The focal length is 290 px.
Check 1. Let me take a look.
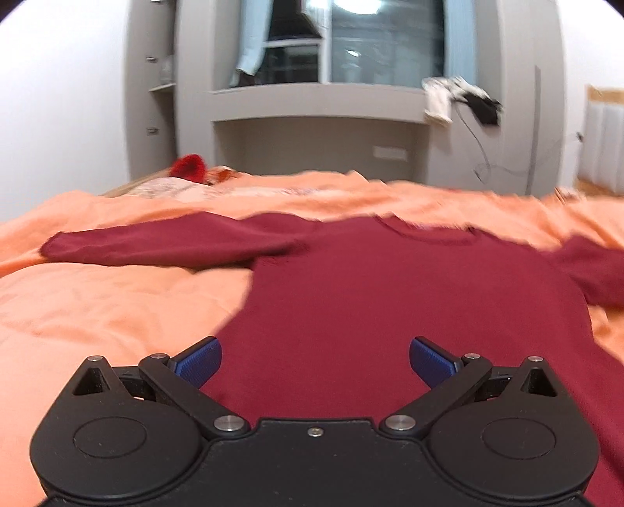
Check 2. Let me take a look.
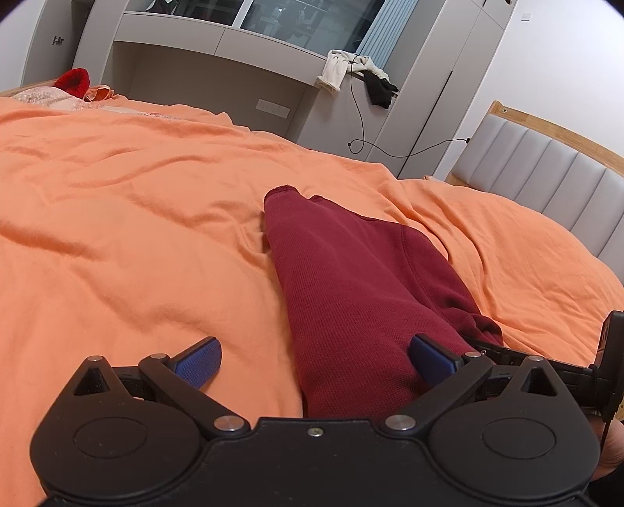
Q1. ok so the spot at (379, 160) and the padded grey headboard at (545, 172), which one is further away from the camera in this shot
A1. spot at (379, 160)

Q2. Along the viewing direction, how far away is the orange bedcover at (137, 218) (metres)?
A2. 0.22

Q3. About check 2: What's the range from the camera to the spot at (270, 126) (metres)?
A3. 2.08

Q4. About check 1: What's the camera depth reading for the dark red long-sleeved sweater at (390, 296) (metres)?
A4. 0.30

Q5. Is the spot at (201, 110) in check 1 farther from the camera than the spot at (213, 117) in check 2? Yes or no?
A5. Yes.

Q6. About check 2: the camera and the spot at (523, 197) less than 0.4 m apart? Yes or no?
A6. No.

